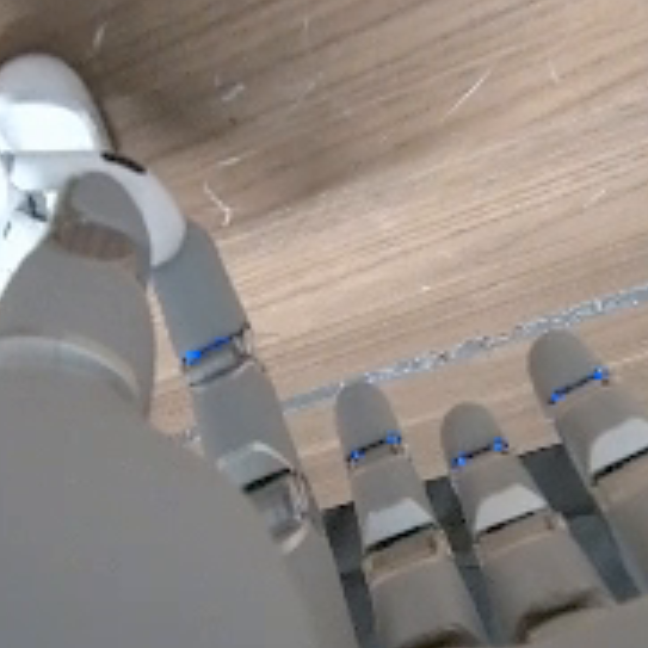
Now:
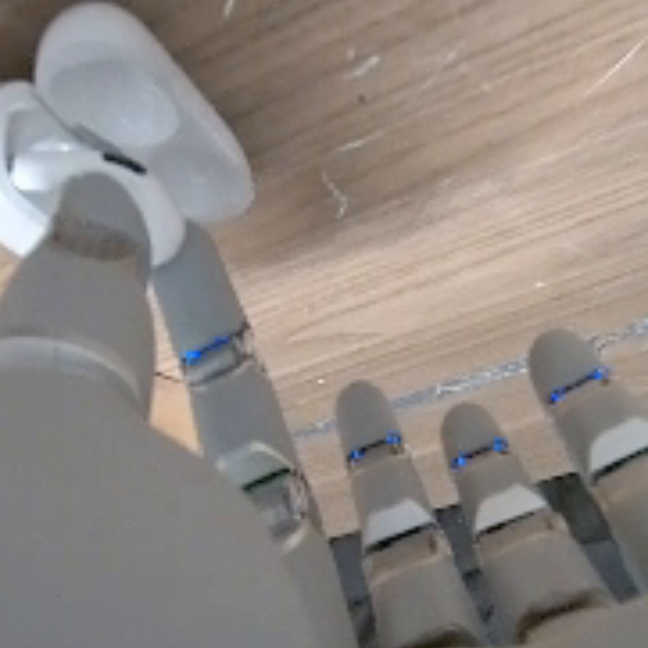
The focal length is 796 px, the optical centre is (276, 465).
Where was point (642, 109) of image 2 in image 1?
[494, 134]
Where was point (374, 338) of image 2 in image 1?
[272, 337]
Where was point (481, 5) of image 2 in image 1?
[332, 42]
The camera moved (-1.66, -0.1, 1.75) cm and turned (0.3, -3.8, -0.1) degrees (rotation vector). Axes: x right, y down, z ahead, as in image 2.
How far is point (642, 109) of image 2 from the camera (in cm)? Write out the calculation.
Same point in image 1: (494, 134)
Lens distortion: small, but non-square pixels can throw off triangulation
Depth by eye ≈ 20.1 cm
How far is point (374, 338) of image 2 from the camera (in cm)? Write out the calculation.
Same point in image 1: (272, 337)
Lens distortion: small, but non-square pixels can throw off triangulation
Depth by eye ≈ 29.6 cm
